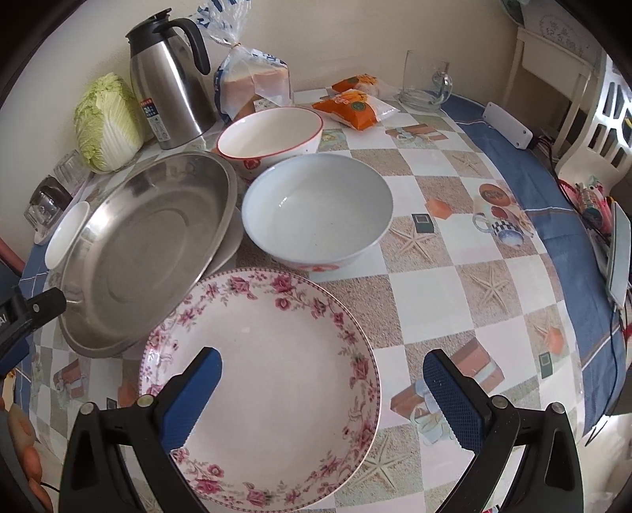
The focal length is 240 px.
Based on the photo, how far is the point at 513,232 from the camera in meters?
0.215

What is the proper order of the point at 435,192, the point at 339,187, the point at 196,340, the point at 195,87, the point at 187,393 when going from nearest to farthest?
the point at 187,393, the point at 196,340, the point at 339,187, the point at 435,192, the point at 195,87

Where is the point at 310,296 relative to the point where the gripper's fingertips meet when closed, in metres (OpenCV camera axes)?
(-0.008, -0.024, 0.043)

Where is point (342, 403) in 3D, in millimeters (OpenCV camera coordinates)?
(15, 86, 151)

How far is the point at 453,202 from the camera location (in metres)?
0.237

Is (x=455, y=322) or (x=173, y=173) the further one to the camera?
(x=173, y=173)

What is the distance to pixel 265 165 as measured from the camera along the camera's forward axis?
0.661 ft

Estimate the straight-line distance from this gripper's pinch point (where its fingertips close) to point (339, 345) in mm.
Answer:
40

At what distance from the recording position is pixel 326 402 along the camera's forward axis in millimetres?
154

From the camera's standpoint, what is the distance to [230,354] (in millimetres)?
173

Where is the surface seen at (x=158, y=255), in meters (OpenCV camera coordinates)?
(-0.153, -0.022, 0.193)

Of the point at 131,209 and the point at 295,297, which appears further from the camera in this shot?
the point at 131,209

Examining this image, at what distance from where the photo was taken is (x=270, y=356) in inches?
6.76

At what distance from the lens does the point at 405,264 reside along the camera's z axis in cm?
20.6

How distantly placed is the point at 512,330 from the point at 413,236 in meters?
0.135

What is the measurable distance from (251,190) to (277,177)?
2.9 centimetres

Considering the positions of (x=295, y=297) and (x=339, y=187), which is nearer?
(x=295, y=297)

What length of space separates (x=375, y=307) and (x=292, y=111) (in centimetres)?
24.3

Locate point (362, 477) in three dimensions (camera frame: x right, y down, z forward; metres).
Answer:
(0.030, 0.144, 0.129)

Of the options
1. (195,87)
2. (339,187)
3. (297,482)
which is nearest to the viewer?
(297,482)

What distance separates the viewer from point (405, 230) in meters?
0.222

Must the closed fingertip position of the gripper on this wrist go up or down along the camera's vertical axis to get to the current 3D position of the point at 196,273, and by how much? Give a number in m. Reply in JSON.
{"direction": "up", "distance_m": 0.039}

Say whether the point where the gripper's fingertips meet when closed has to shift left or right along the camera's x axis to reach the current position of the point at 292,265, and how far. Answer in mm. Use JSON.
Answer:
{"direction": "left", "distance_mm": 19}

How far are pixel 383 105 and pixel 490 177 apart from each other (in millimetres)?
190

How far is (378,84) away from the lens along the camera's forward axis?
0.334m

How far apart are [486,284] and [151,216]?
356 mm

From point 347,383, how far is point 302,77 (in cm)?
54.9
